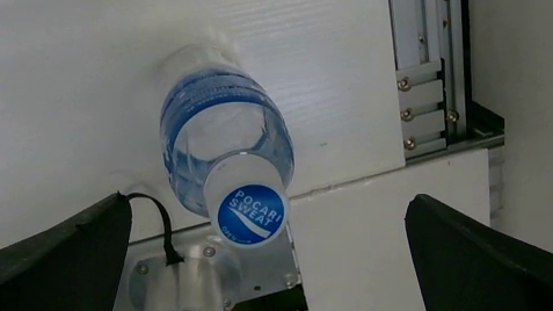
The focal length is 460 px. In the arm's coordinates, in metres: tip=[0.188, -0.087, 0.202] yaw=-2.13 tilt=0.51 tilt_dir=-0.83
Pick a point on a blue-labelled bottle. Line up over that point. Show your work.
Blue-labelled bottle: pixel (227, 149)
Spot straight below the gripper: (261, 178)
Offset right in the image ≈ -0.010 m
Offset up in the image ≈ 0.001 m
Image right, in the arm's axes = (cos(yaw), sin(yaw)) = (cos(-2.13), sin(-2.13)) = (-0.531, -0.848)
Image up, in the arm's axes = (-sin(yaw), cos(yaw)) = (0.848, -0.531)
Move = offset right × image right + offset up × image up = -0.010 × (-0.531, -0.848) + 0.001 × (0.848, -0.531) = (0.006, 0.008) m
Goal = tip + move = (0.188, -0.087) + (0.006, 0.008) = (0.194, -0.079) m
Distance to move = √(0.006² + 0.008²) = 0.010 m
Lined up to begin with (within 0.02 m)? 0.010 < 0.02, so yes
